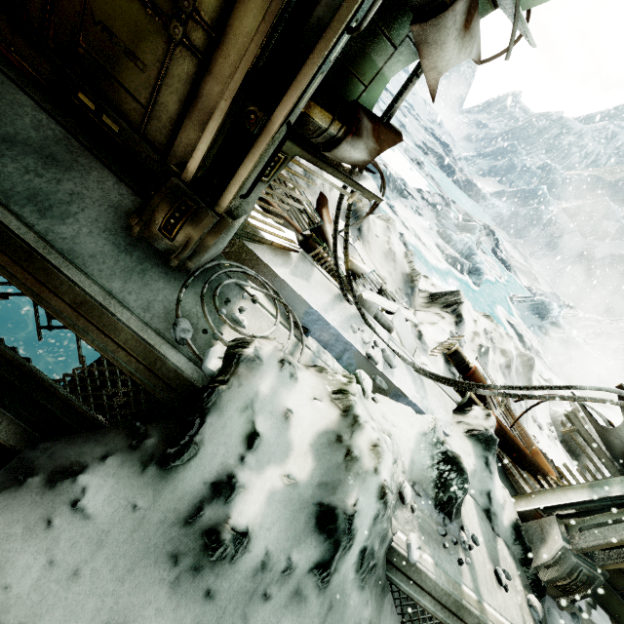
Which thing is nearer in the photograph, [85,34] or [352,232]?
[85,34]

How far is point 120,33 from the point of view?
1.73 meters

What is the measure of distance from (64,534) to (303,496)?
100 centimetres

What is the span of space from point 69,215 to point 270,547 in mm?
1971

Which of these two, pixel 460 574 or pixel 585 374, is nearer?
pixel 460 574

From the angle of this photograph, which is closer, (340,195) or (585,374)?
(340,195)

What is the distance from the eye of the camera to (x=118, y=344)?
155cm

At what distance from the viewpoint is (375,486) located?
1.72 m

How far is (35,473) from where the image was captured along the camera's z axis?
134cm

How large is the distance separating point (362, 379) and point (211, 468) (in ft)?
4.28

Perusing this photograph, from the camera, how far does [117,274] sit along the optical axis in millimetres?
1668

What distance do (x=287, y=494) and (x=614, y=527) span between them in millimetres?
2551

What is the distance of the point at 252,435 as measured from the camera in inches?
61.6

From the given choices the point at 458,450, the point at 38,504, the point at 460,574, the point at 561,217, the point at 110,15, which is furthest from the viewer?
the point at 561,217

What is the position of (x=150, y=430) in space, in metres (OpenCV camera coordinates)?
(-0.79, 0.58, 1.52)

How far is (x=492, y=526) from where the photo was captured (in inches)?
102

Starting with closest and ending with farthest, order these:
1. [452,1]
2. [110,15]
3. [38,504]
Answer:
1. [38,504]
2. [452,1]
3. [110,15]

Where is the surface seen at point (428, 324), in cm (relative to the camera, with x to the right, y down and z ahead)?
(185, 19, 495)

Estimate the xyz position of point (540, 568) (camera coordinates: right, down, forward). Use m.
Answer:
(1.83, 2.06, 2.50)

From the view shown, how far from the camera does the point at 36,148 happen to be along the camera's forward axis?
177 centimetres

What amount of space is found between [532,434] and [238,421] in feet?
18.6

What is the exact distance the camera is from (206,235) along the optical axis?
1.86 metres

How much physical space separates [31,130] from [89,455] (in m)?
1.86
